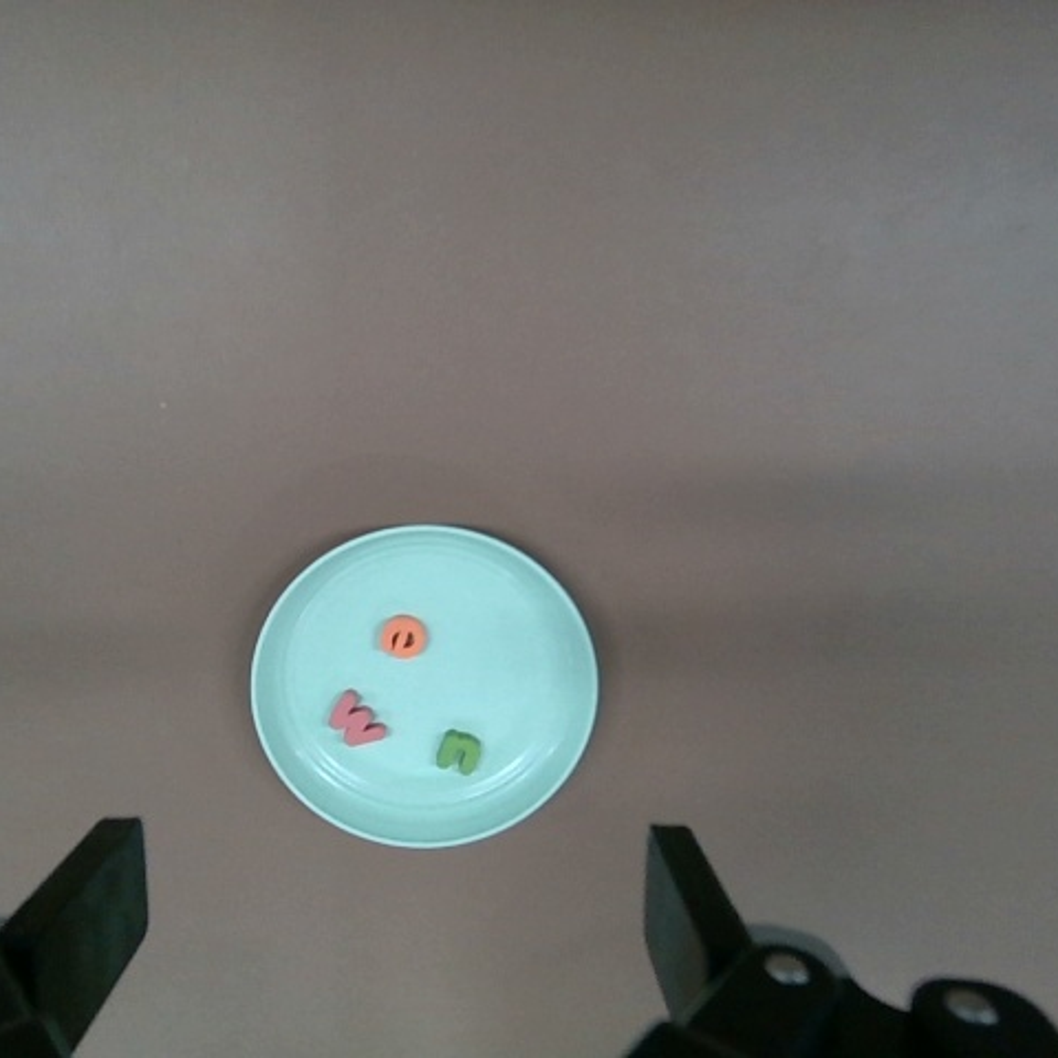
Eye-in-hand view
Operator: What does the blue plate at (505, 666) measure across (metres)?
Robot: 0.197 m.
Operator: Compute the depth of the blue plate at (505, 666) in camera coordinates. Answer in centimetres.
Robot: 50.5 cm.
